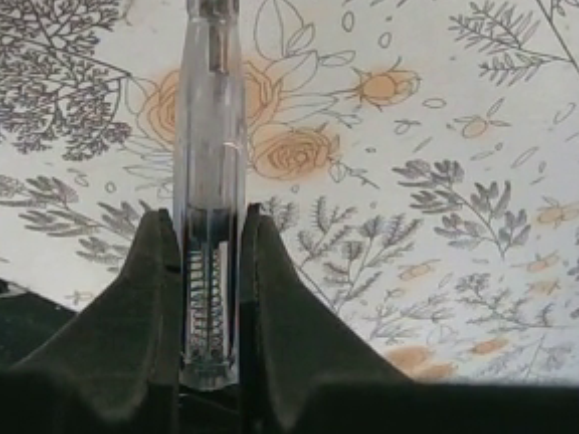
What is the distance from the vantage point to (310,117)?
0.812ft

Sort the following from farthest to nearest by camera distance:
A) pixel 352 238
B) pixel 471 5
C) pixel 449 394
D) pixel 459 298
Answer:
pixel 459 298
pixel 352 238
pixel 471 5
pixel 449 394

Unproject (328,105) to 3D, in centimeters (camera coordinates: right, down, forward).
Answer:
(1.2, -3.5, 24.5)

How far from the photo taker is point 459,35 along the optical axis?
0.764ft

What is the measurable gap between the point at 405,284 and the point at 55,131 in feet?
0.641

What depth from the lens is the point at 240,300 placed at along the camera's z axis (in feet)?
0.332

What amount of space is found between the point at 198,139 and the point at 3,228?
0.148 metres

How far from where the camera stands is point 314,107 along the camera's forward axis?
24.4 centimetres

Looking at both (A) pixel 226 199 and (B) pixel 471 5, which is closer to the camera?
(A) pixel 226 199

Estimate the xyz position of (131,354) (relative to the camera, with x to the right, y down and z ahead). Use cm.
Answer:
(-1.7, 1.4, 8.3)

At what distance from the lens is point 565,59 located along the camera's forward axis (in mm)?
256

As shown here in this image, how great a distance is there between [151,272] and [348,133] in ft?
0.521

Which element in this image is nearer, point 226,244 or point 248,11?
point 226,244

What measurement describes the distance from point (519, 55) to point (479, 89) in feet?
0.056

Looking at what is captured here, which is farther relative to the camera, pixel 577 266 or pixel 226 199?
pixel 577 266

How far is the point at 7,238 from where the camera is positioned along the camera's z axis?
26.1cm

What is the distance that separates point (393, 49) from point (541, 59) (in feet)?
0.178

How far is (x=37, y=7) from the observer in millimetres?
184

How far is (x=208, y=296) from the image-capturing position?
0.400ft

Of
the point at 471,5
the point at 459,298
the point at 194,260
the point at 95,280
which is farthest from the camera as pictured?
the point at 459,298

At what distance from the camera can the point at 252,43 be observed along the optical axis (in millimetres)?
213

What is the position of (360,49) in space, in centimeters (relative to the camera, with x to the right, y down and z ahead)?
(2.0, -4.9, 22.7)

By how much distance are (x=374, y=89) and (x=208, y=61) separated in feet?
0.403
